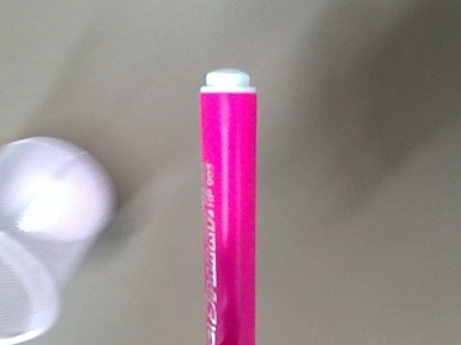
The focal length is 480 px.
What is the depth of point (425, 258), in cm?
32.0
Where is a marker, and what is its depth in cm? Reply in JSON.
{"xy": [227, 100], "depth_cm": 12.0}
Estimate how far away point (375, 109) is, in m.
0.266
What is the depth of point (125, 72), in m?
0.267
